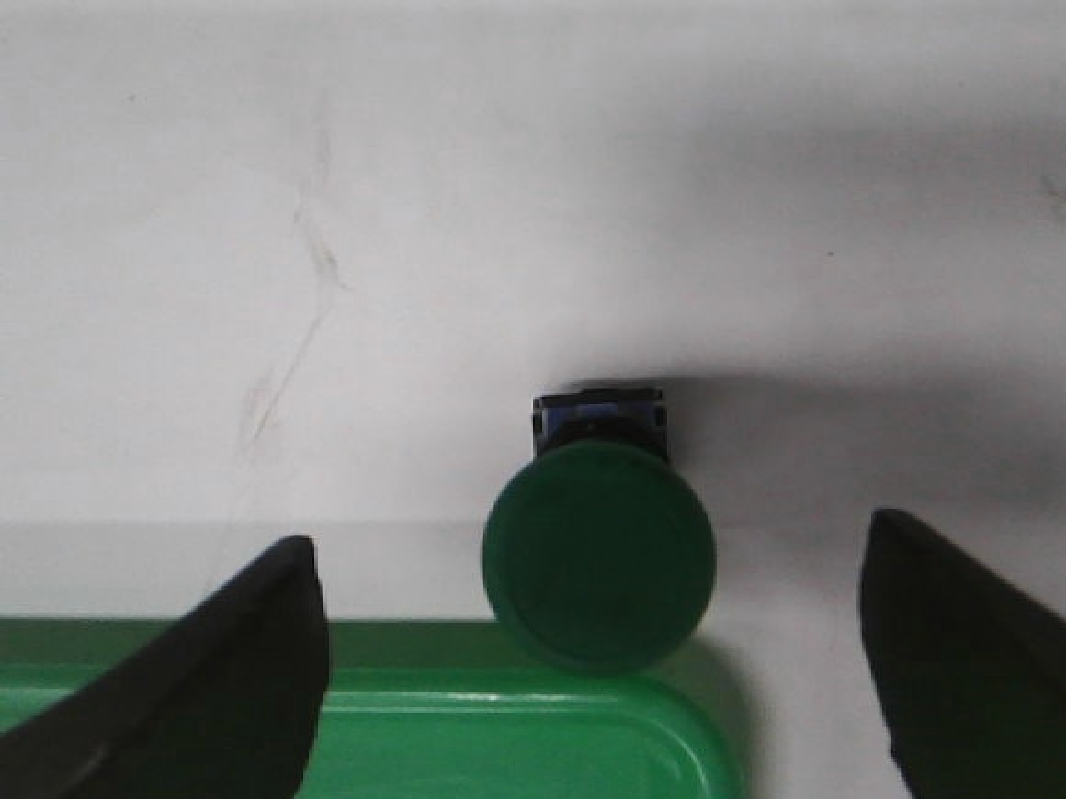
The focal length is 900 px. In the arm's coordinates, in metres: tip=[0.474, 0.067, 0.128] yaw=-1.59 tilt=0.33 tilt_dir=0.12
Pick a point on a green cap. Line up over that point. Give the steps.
Green cap: pixel (600, 553)
Spot straight below the gripper: (612, 536)
Gap right in the picture ≈ -0.002 m
Gap up in the picture ≈ -0.003 m
Picture right, in the arm's axes = (cos(yaw), sin(yaw)) = (cos(-1.59), sin(-1.59)) = (-0.019, -1.000)
Picture up, in the arm's axes = (-sin(yaw), cos(yaw)) = (1.000, -0.019)
Move = gap right · picture right + gap up · picture up = -0.002 · (-0.019, -1.000) + (-0.003) · (1.000, -0.019) = (-0.003, 0.002) m
New position = tip + move = (0.474, 0.067) + (-0.003, 0.002) = (0.471, 0.069) m
Length of the move = √((-0.003)² + 0.002²) = 0.004 m
Lined up before moving (within 0.02 m)? 0.004 < 0.02, so yes
